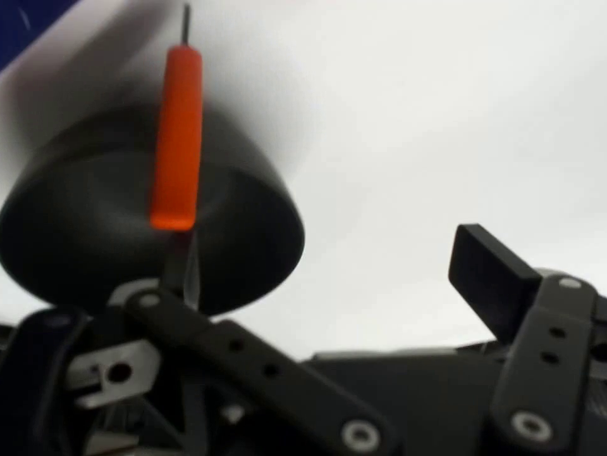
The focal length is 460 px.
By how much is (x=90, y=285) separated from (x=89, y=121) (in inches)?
4.53

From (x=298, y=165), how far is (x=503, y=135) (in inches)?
5.42

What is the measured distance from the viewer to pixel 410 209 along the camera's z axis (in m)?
0.370

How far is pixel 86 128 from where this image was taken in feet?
0.756

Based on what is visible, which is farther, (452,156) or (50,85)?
(452,156)

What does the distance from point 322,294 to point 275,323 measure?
7.1cm

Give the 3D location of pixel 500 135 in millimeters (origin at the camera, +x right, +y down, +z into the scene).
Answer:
(130, -61, 320)

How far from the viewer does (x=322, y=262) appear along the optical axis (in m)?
0.415

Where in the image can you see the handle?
(178, 139)

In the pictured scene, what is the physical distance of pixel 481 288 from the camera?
0.148 m

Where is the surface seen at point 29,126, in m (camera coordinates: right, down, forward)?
(-0.160, -0.059, 0.259)

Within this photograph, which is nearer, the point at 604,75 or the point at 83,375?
the point at 83,375

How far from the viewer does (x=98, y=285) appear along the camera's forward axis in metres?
0.302

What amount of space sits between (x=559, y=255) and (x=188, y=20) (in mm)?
390

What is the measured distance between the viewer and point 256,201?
296 millimetres

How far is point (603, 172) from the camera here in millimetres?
360

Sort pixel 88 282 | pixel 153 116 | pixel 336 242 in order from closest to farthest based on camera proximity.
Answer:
1. pixel 153 116
2. pixel 88 282
3. pixel 336 242

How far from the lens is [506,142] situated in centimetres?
32.5
